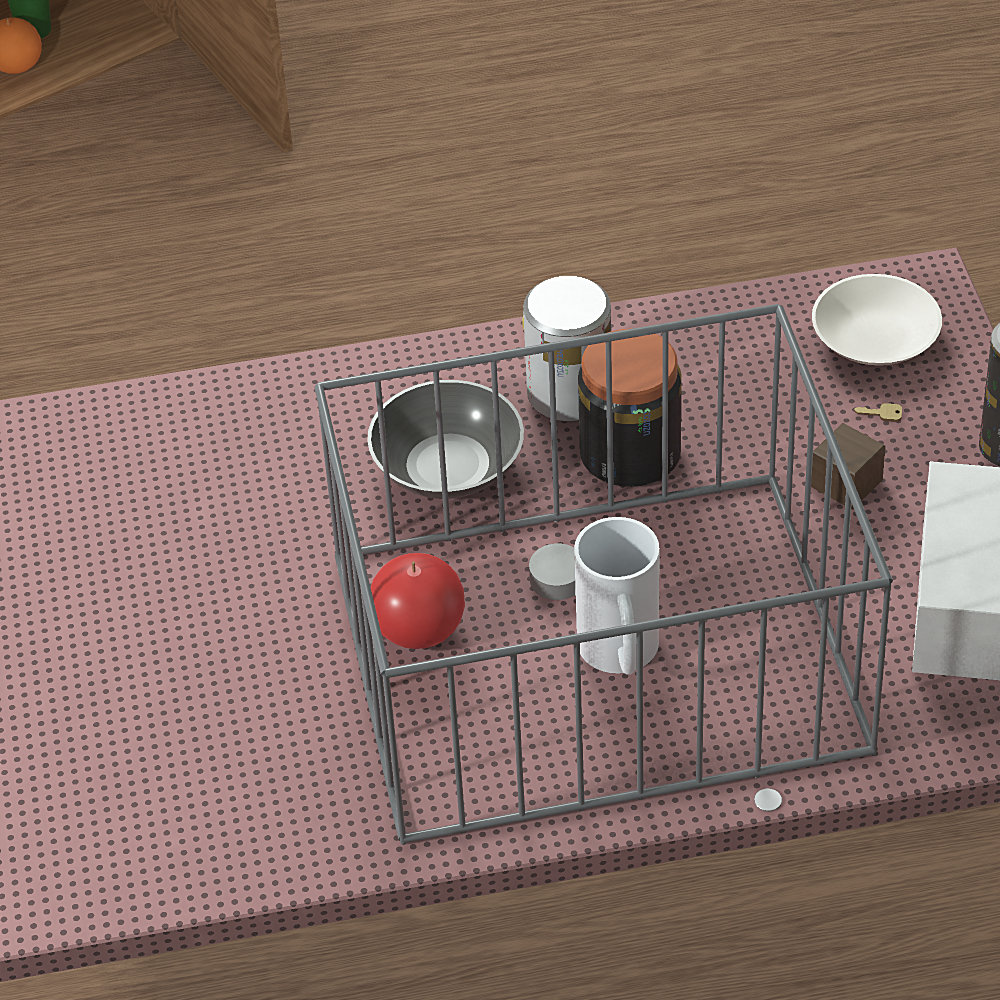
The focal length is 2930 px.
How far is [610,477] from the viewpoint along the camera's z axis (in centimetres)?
242.2

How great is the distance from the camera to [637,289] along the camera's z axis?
371.3 centimetres

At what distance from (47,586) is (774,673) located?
60.4 centimetres

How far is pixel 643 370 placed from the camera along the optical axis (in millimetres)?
2407

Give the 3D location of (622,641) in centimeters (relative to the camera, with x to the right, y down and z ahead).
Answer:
(9.7, 11.1, 230.6)

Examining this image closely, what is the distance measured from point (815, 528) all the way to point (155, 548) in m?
0.55

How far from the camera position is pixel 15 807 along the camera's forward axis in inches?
89.20

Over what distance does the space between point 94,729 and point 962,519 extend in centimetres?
70.8

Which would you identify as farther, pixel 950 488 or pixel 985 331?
pixel 985 331

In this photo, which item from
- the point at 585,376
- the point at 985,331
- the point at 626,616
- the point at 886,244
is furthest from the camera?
the point at 886,244

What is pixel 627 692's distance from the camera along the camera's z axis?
91.36 inches

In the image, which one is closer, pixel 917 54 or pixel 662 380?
pixel 662 380

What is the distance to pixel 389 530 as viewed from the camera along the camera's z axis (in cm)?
241.6

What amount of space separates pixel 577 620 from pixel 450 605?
0.334 ft

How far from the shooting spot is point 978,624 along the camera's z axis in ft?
7.44

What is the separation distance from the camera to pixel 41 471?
98.91 inches

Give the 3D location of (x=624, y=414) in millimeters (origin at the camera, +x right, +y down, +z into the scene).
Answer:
(102, -70, 2402)
